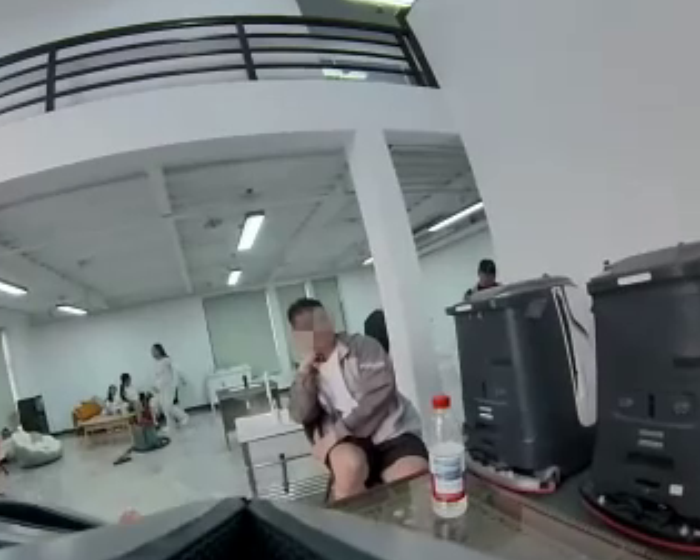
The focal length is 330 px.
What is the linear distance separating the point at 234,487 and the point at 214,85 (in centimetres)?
318.7

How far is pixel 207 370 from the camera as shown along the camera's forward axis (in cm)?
501.0

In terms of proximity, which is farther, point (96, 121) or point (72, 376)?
point (72, 376)

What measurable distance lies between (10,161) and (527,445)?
334.4 centimetres

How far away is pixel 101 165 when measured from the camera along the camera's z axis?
170.2 cm

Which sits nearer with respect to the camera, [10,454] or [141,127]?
[141,127]

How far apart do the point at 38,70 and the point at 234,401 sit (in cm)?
389.8

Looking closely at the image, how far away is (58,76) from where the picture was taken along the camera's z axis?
1.74m

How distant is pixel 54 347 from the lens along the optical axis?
12.698ft

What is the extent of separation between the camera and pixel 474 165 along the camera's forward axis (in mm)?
2710

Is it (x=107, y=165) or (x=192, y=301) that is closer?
(x=107, y=165)

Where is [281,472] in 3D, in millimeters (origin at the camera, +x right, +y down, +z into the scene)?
(-398, 1250, 1935)

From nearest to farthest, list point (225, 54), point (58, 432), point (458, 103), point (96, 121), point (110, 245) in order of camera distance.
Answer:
point (96, 121) → point (225, 54) → point (458, 103) → point (110, 245) → point (58, 432)

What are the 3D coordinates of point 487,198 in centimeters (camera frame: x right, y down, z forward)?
(106.1, -62.4, 264.4)

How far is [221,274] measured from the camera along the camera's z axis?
489.8cm

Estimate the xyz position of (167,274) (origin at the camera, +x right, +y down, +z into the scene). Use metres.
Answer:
(-2.702, -0.150, 4.554)

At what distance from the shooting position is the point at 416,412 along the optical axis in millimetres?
1453

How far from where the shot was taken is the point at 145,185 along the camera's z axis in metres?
2.47

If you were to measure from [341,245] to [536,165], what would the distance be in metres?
3.48

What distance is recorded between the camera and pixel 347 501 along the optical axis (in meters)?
0.64

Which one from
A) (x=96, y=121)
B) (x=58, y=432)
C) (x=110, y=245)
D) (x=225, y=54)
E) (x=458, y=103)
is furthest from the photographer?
(x=58, y=432)

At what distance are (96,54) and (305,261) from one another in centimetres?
392.2

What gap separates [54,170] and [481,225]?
5393mm
